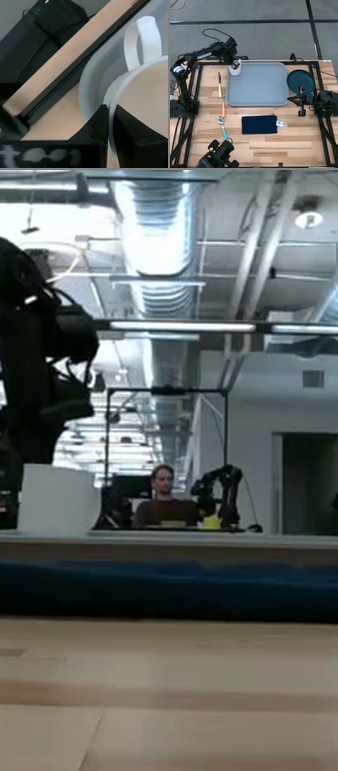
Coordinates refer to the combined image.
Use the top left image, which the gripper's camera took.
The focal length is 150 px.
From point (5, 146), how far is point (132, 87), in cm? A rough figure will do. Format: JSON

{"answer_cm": 11}

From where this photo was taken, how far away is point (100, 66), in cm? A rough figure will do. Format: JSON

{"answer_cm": 17}

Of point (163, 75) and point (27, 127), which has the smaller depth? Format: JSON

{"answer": "point (163, 75)"}

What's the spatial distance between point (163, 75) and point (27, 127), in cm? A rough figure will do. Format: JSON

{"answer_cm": 16}

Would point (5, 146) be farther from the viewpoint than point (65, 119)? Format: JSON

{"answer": false}

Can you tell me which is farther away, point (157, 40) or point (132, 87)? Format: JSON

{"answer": "point (132, 87)"}

